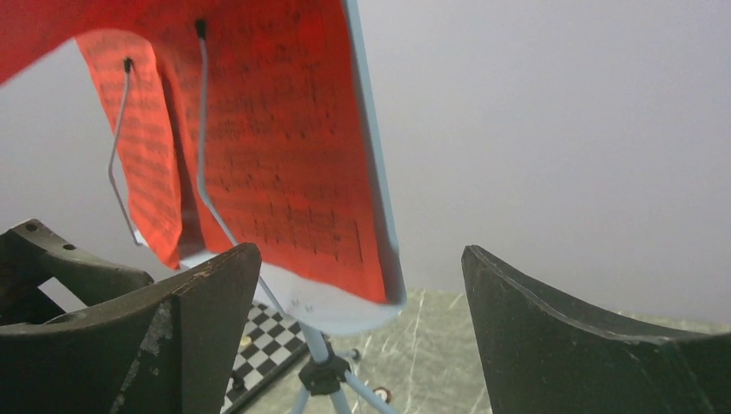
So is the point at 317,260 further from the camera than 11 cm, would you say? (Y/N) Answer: Y
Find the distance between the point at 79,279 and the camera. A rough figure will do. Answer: Roughly 30 cm.
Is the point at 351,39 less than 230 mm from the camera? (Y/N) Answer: Y
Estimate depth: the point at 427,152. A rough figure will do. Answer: About 76 cm.
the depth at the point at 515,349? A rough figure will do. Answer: It's roughly 9 cm from the lens.
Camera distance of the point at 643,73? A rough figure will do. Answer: It's roughly 56 cm from the lens.
